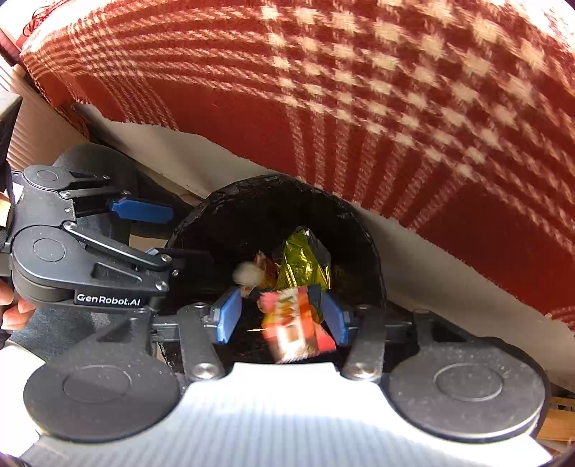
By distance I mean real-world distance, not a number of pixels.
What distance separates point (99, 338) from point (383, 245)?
298mm

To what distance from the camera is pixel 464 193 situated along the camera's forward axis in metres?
0.093

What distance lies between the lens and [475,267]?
5.21 inches

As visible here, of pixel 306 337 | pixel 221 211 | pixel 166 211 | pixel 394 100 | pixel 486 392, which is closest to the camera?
pixel 486 392

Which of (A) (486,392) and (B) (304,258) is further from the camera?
(B) (304,258)

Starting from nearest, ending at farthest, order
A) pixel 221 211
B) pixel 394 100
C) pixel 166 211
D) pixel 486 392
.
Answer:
pixel 486 392 < pixel 394 100 < pixel 166 211 < pixel 221 211

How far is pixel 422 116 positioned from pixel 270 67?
62 millimetres

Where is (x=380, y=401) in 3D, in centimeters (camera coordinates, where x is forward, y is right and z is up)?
(4.5, 2.0, -3.6)

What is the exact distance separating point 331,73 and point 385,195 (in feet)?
0.253

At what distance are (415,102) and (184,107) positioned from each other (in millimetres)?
154

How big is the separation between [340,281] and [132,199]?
249 mm

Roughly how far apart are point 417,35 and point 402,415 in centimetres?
9.0

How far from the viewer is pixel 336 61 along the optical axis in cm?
7.5

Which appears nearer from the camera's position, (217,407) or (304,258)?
(217,407)

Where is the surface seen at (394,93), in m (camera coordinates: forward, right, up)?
(0.075, 0.036, 0.045)

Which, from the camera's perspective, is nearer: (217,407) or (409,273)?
(217,407)

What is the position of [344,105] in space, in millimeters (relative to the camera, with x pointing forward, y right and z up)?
(94, 23, 48)

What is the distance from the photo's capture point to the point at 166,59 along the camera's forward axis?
118mm

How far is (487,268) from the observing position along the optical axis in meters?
0.125

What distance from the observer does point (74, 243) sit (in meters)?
0.106

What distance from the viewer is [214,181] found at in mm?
515

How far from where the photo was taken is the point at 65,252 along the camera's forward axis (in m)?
0.099

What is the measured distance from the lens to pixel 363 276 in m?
0.272
